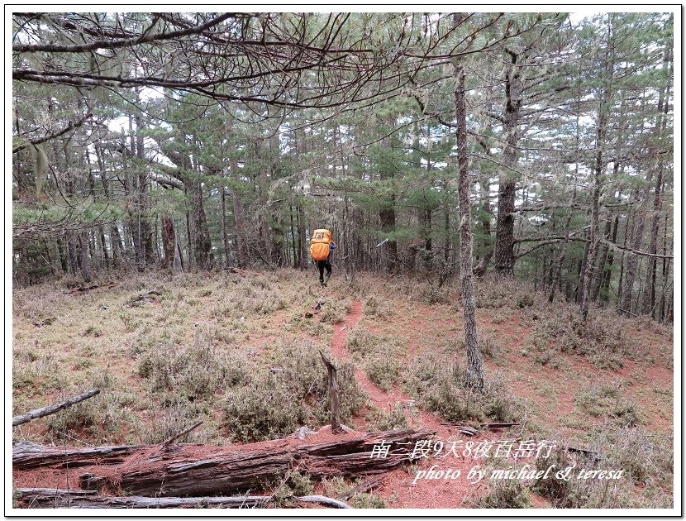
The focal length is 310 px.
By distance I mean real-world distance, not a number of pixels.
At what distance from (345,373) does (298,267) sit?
14010mm

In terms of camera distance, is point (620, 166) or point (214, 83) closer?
point (214, 83)

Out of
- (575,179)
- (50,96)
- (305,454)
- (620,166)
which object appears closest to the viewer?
(305,454)

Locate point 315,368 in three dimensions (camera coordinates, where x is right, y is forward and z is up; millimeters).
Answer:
(-497, 5590, -1936)

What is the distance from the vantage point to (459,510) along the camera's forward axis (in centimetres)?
259

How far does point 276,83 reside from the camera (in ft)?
8.15

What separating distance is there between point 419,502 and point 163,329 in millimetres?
6794

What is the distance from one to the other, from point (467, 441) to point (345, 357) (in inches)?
115

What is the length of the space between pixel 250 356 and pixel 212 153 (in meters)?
11.0

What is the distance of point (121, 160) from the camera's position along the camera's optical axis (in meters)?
15.1

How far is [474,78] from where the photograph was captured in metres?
6.45

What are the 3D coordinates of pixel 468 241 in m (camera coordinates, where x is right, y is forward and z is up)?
(2.33, 5.79, 0.35)

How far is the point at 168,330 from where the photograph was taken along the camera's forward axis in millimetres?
7359

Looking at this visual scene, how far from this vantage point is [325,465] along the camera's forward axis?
3.26 metres

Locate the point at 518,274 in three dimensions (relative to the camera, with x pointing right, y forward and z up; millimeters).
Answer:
(14431, 25594, -1120)

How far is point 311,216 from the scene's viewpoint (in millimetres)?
17672

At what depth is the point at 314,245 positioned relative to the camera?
31.7ft

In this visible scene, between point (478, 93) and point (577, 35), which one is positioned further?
point (577, 35)

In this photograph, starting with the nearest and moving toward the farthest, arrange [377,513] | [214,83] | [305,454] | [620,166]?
[214,83] → [377,513] → [305,454] → [620,166]

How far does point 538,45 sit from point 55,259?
978 inches

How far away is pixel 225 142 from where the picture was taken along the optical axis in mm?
14898

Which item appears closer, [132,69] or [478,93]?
[132,69]

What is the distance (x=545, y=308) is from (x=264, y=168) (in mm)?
13204
